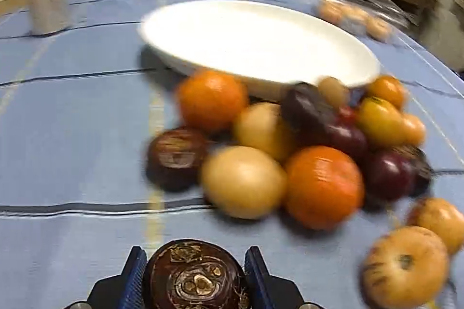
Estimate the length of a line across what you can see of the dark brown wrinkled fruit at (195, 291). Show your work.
Physical span ≈ 3.8 cm
Opposite edges: (144, 304), (245, 279)
Span in pixels = √((245 - 144)² + (304 - 279)²) = 104 px
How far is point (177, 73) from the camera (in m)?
0.274
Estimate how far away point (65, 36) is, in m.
0.354
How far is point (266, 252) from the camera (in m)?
0.154
